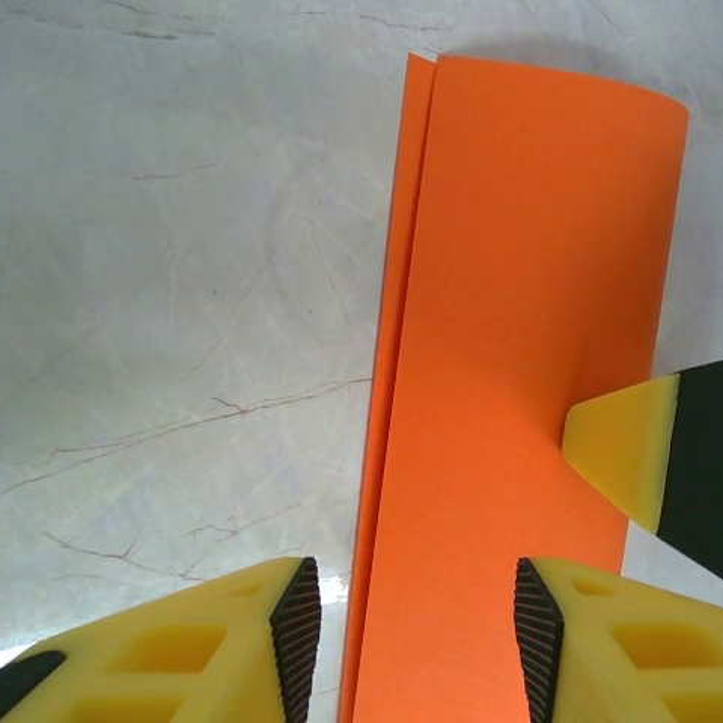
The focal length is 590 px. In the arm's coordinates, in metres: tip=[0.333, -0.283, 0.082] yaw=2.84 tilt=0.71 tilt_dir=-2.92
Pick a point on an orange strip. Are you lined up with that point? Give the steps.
Orange strip: pixel (552, 166)
Going straight down, the gripper lands at: (260, 485)
Offset right in the picture ≈ 0.078 m
Offset up in the picture ≈ 0.080 m
Picture right, in the arm's axes = (cos(yaw), sin(yaw)) = (cos(2.84), sin(2.84)) = (-0.955, 0.297)
Picture up, in the arm's axes = (-sin(yaw), cos(yaw)) = (-0.297, -0.955)
Move = offset right × picture right + offset up × picture up = 0.078 × (-0.955, 0.297) + 0.080 × (-0.297, -0.955) = (-0.098, -0.053) m
Goal = tip + move = (0.333, -0.283) + (-0.098, -0.053) = (0.235, -0.336) m
Length of the move = √((-0.098)² + (-0.053)²) = 0.111 m
Lined up (within 0.02 m)? 0.111 ≥ 0.02, so no
